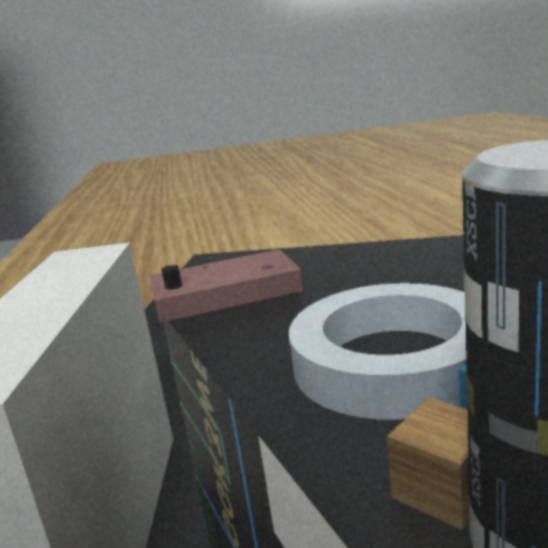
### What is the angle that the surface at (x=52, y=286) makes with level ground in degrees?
0

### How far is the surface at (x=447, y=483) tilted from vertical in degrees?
0

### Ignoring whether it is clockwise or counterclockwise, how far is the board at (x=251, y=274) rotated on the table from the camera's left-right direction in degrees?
15

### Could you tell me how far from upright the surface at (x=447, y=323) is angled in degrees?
0

